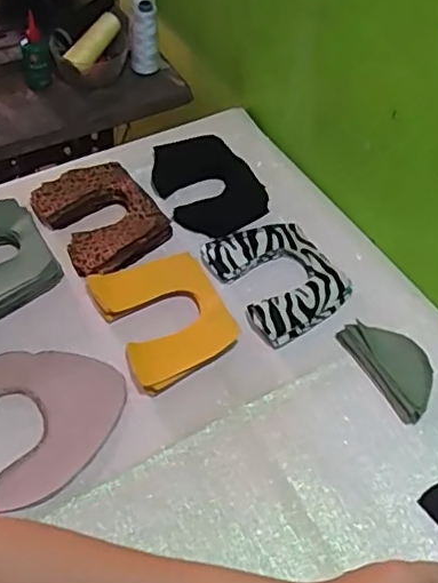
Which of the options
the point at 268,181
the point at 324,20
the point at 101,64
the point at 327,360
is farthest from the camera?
the point at 101,64

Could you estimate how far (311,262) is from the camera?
0.78 m

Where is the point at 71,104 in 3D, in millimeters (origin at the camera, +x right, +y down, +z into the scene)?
(-236, -300, 989)

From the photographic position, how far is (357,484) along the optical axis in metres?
0.64

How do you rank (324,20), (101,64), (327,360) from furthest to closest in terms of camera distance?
(101,64) > (324,20) > (327,360)

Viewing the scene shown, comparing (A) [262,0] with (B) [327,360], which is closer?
(B) [327,360]

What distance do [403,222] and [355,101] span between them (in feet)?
0.51

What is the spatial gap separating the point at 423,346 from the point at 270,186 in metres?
0.28

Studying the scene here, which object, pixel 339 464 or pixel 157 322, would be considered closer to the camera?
pixel 339 464

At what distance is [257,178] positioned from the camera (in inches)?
34.28

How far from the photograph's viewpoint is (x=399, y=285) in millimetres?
803

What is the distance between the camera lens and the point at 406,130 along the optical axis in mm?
722

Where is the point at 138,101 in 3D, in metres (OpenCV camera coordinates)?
(-0.129, -0.306, 1.001)

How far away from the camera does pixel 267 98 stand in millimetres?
915

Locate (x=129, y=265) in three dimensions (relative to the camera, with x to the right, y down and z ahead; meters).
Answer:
(-0.108, -0.032, 0.763)

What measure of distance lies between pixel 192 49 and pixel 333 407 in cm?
62.9

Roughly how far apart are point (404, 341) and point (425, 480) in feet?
0.47

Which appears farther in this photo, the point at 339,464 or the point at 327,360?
the point at 327,360

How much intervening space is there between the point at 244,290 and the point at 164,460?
0.718ft

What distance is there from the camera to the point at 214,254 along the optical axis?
0.78 m

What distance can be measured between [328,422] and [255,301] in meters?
0.15

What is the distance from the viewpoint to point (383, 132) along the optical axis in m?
0.75

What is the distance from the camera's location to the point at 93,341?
701 millimetres
